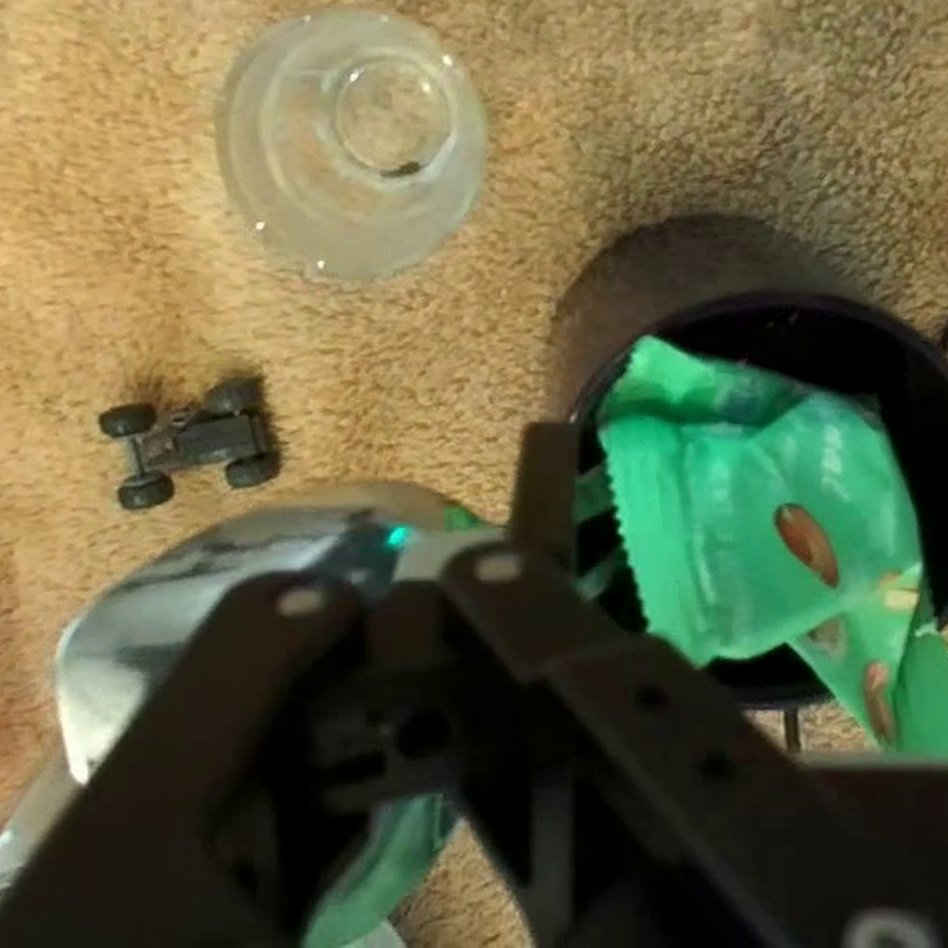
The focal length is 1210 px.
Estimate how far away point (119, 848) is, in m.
0.08
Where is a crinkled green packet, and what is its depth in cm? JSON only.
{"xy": [773, 505], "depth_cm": 19.1}
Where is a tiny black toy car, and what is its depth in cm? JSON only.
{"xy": [191, 439], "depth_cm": 29.3}
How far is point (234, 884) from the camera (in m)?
0.08
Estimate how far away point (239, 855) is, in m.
0.09
